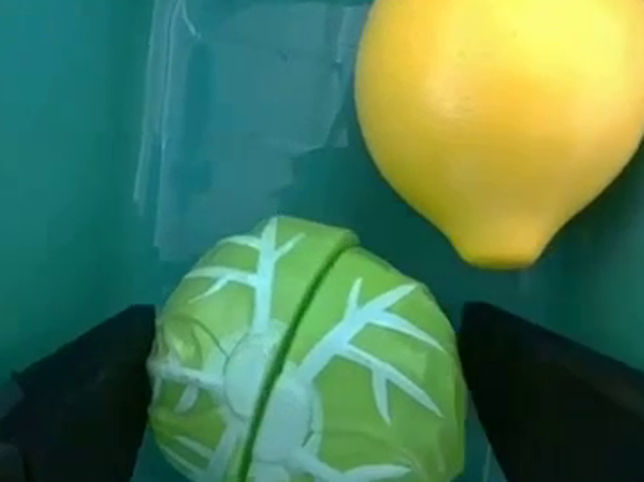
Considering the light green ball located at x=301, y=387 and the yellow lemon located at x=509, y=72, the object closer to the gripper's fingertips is the light green ball.
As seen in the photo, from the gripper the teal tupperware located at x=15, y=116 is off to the left.
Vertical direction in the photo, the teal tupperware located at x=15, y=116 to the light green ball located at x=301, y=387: down.
